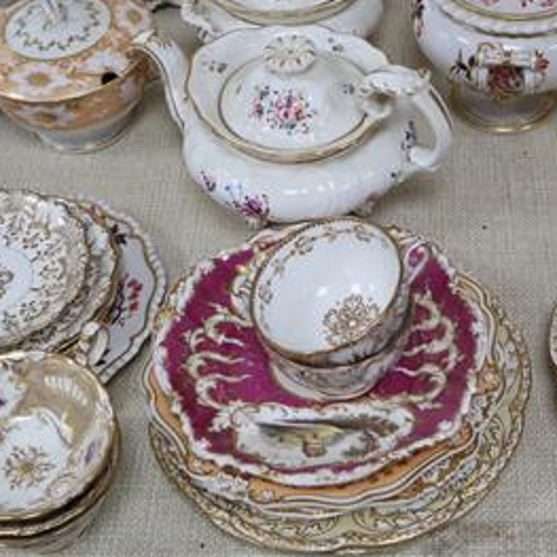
How far is it from the gilt-rimmed teacup near x=7, y=437 over to the porcelain teapot near x=297, y=121? Use cm.
28.0 centimeters.
